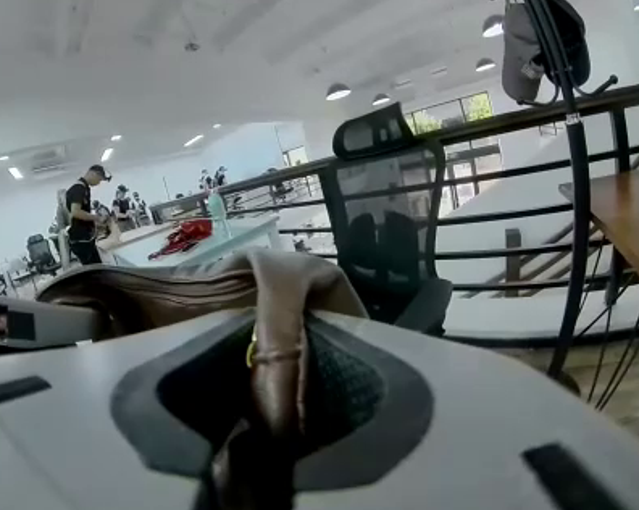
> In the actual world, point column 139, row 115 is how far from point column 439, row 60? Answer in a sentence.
The Euclidean distance from point column 139, row 115 to point column 439, row 60 measures 6.00 m.
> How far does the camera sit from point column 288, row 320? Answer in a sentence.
The depth of point column 288, row 320 is 0.11 m.
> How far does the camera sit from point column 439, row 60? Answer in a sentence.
The range from the camera to point column 439, row 60 is 3.93 m.
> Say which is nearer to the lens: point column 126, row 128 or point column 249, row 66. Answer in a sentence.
Out of point column 126, row 128 and point column 249, row 66, closest to the camera is point column 126, row 128.
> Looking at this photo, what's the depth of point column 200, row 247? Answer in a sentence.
The z-distance from the camera to point column 200, row 247 is 1.13 m.
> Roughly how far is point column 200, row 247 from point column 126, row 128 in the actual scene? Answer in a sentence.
Taking depth into account, point column 200, row 247 and point column 126, row 128 are 3.53 m apart.
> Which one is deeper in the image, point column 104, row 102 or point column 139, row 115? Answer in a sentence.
Ranking point column 139, row 115 and point column 104, row 102 by depth, the farther comes out as point column 139, row 115.
